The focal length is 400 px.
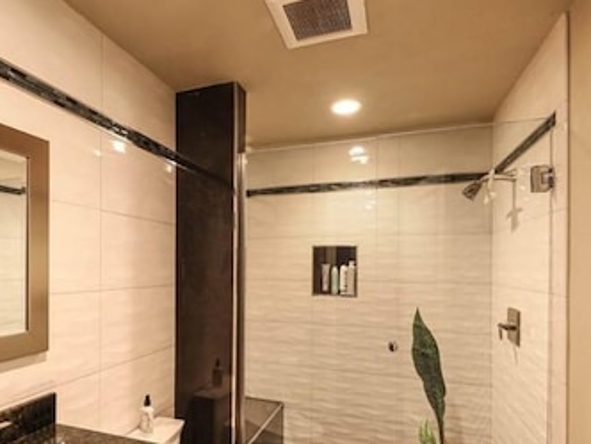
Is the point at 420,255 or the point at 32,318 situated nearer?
the point at 32,318

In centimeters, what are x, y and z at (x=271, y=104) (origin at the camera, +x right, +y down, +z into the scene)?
(-16, -61, 229)

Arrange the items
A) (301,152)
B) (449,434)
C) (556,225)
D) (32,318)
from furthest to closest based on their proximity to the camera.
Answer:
(301,152), (449,434), (556,225), (32,318)

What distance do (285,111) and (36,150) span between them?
4.78ft

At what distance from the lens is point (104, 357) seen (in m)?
1.41

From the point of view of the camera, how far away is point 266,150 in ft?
8.33

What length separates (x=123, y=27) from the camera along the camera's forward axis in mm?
1559

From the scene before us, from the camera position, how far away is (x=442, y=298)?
237cm

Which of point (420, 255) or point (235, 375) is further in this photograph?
point (420, 255)

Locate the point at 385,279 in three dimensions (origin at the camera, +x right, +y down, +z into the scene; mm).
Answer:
(516, 368, 2470)

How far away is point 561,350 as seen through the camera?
1523 mm

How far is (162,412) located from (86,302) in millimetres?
752

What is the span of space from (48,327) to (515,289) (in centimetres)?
202

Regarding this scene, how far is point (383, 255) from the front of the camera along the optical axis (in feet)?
8.19

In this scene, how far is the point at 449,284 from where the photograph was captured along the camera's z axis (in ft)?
7.82

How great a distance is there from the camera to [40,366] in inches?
44.6

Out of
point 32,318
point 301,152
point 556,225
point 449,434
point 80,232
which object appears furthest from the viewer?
point 301,152

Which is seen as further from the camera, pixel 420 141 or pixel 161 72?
pixel 420 141

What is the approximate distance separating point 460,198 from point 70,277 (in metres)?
2.06

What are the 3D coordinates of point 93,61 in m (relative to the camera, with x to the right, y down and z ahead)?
(-0.77, -0.58, 1.51)

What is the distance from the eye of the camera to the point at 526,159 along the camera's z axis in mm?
1998

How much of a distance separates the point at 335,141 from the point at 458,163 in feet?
2.35

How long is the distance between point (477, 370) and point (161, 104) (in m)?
2.18
